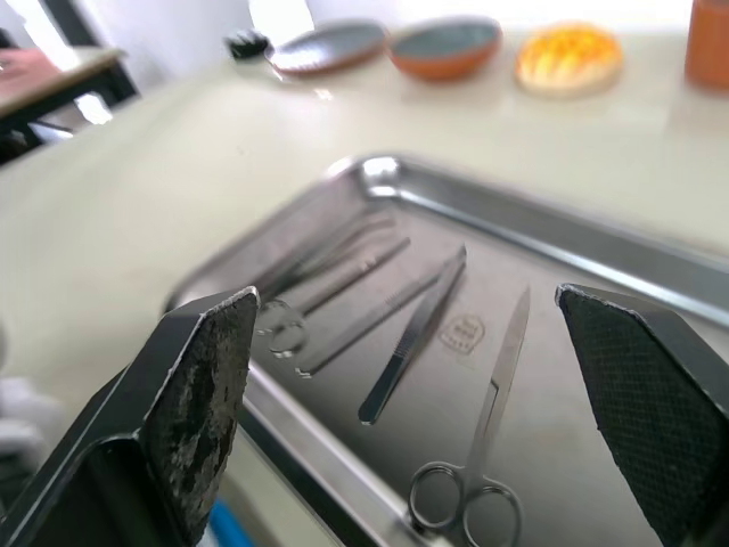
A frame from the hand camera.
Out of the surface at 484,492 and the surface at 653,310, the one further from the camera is the surface at 484,492.
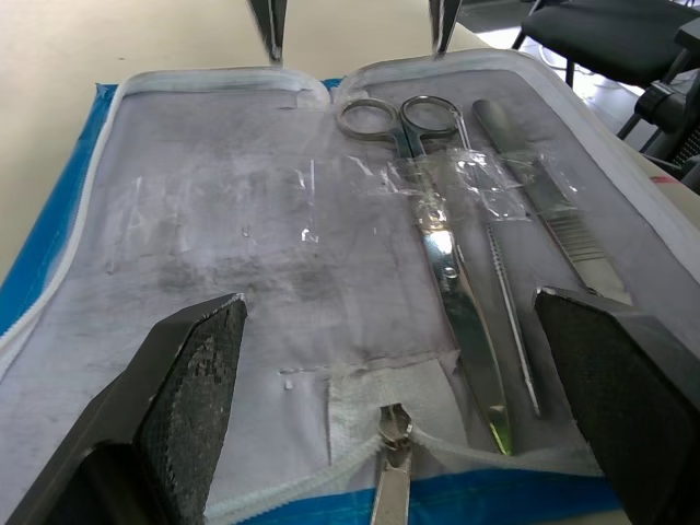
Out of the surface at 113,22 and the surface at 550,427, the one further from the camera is the surface at 113,22.
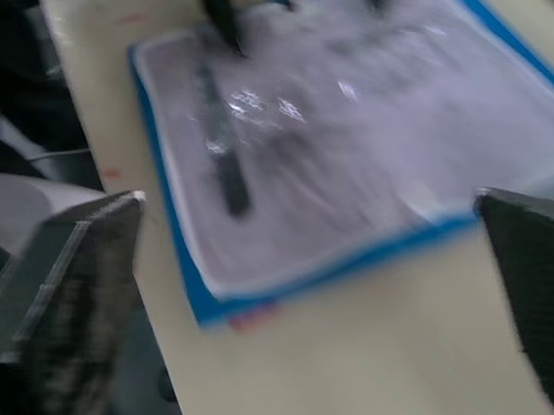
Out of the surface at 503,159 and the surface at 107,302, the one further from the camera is the surface at 503,159.
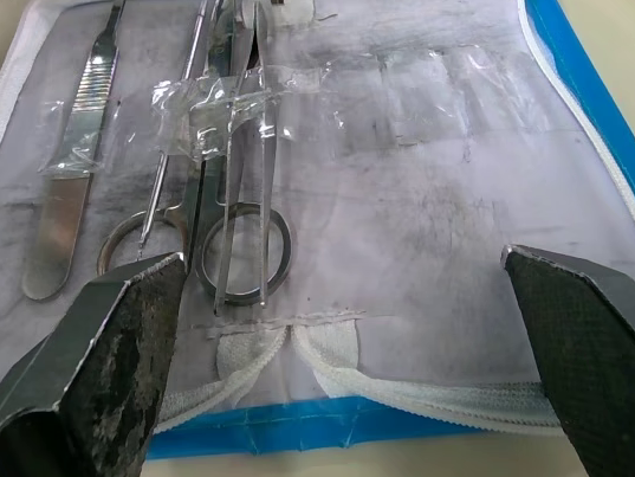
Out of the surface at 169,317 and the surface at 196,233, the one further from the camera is the surface at 196,233.
